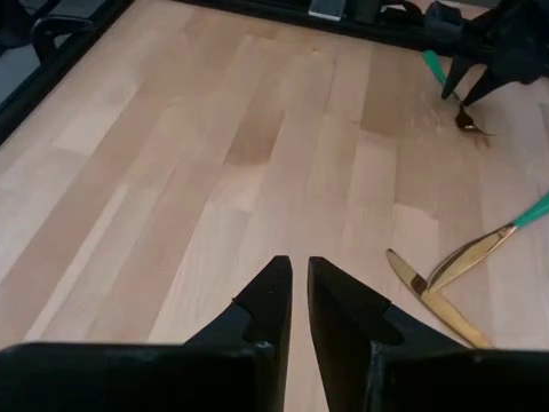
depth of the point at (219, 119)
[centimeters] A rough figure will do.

approximately 45 centimeters

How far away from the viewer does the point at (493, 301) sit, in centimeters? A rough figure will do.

approximately 35 centimeters

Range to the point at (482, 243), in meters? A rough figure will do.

approximately 0.38 meters

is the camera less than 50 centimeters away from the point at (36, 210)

yes

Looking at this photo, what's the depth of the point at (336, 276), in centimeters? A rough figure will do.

approximately 9 centimeters

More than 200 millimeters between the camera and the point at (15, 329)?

yes

